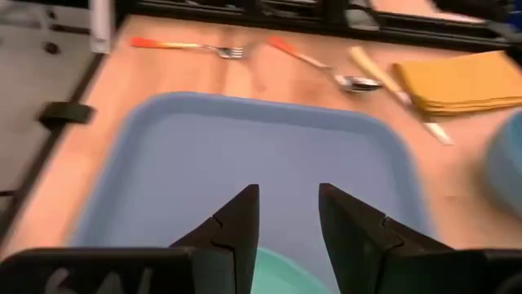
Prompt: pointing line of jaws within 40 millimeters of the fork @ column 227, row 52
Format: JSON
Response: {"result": false}

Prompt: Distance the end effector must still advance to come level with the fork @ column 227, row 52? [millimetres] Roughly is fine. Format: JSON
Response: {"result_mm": 355}

